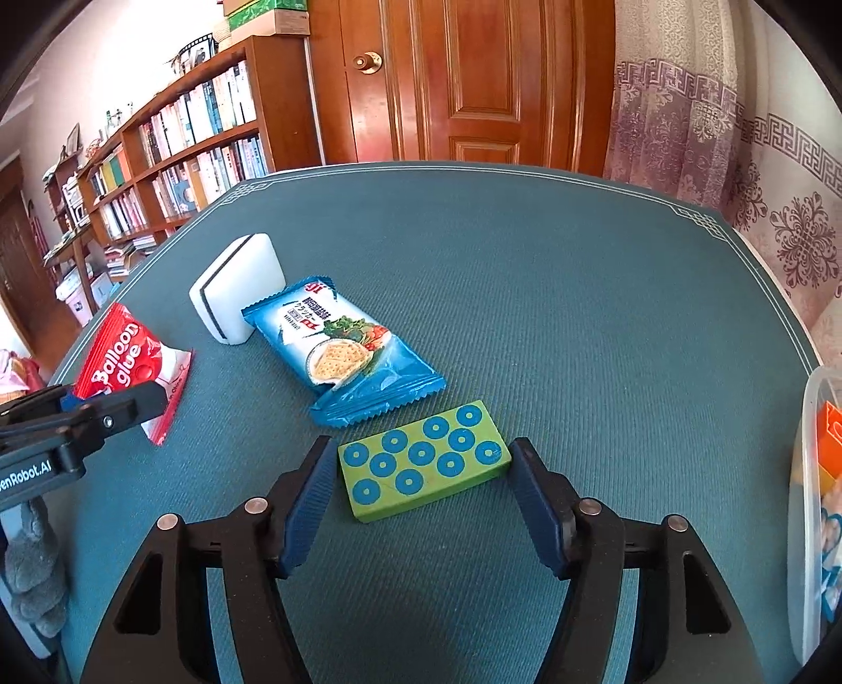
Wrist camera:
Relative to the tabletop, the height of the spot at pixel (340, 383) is 2 cm.
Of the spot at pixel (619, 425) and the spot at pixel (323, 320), the spot at pixel (323, 320) is higher.
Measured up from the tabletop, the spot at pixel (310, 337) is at 2 cm.
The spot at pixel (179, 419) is 0 cm above the tabletop.
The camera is 12 cm above the tabletop.
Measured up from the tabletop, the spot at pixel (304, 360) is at 2 cm.
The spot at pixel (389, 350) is 2 cm above the tabletop.
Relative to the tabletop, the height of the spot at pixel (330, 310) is 2 cm.
